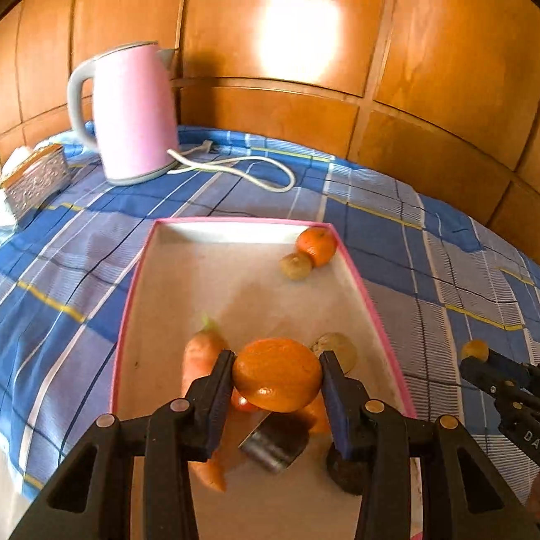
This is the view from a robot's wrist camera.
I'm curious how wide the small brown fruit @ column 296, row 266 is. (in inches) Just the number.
1.1
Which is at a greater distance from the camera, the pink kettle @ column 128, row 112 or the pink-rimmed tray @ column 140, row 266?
pink kettle
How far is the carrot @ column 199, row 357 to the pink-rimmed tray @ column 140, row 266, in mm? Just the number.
99
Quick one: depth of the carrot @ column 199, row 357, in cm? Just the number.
14.6
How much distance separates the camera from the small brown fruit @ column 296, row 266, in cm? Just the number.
23.0
